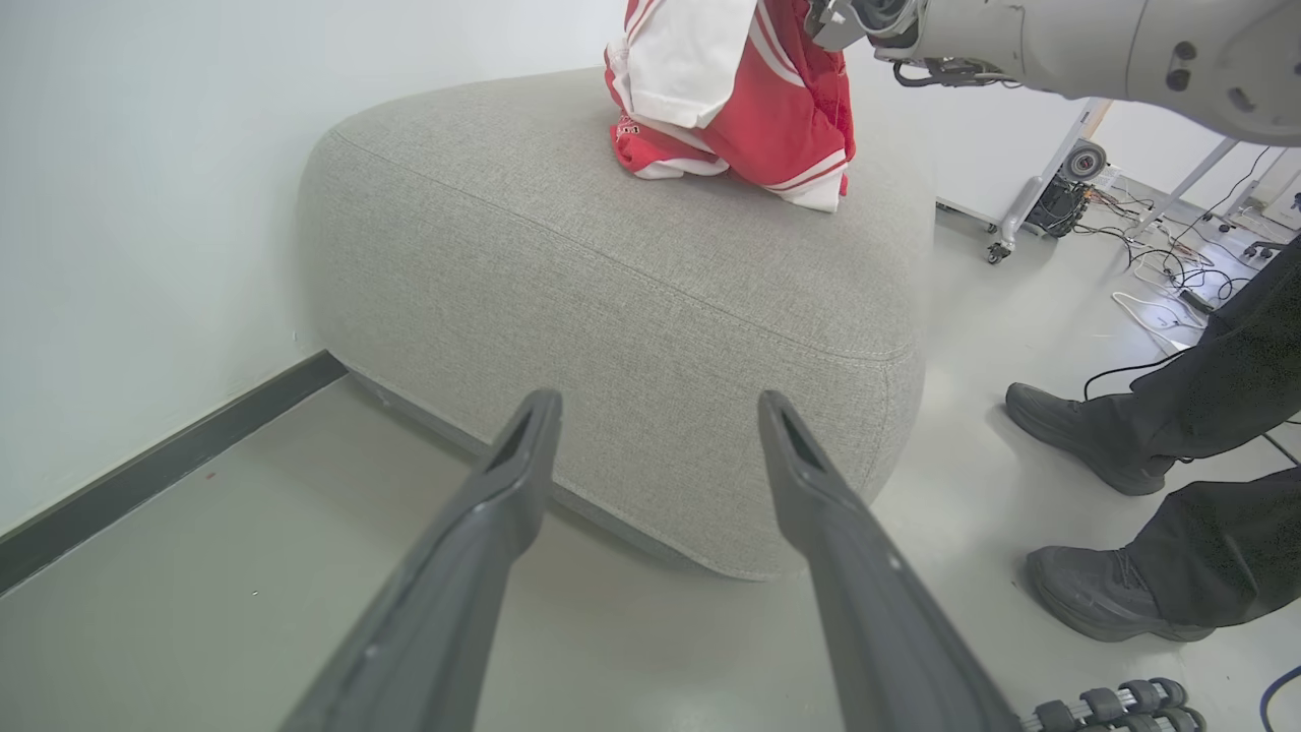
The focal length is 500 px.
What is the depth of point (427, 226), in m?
0.373
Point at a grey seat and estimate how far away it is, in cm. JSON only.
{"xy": [610, 265], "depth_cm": 34.7}
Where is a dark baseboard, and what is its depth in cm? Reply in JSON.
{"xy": [153, 469], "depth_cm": 44.9}
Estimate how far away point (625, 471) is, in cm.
40.5
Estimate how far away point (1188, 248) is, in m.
2.077
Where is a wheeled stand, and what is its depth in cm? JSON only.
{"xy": [1024, 205], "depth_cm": 145.1}
